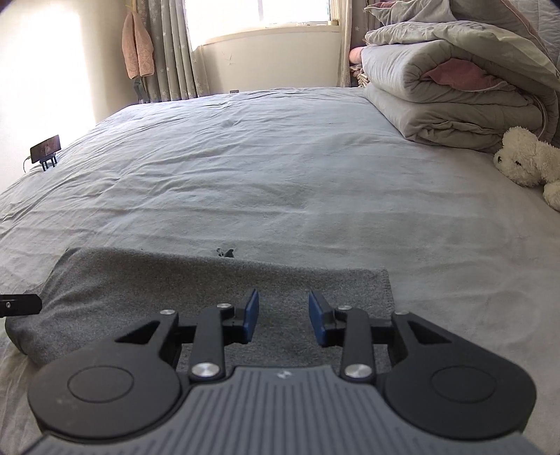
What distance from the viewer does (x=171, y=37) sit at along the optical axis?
1688 millimetres

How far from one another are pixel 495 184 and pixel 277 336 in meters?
0.419

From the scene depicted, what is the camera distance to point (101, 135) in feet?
2.926

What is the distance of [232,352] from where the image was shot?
0.468ft

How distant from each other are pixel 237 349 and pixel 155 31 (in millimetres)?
2683

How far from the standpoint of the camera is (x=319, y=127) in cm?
57.8

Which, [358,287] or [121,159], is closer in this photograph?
[358,287]

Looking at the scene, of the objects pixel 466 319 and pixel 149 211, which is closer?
pixel 466 319

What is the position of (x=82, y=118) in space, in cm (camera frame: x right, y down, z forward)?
(-166.5, -94.7, 153.3)

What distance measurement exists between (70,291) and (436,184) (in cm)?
48.0

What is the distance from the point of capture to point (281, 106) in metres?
0.797

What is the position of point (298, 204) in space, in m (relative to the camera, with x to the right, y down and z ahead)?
(0.020, -0.034, 0.318)

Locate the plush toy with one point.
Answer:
(525, 157)

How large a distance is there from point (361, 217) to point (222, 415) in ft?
0.879

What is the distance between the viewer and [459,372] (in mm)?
47

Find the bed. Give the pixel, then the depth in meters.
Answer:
[280,175], 0.375 meters

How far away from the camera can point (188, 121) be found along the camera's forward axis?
780 mm

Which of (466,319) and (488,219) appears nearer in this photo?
(466,319)

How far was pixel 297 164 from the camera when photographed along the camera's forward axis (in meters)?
0.403
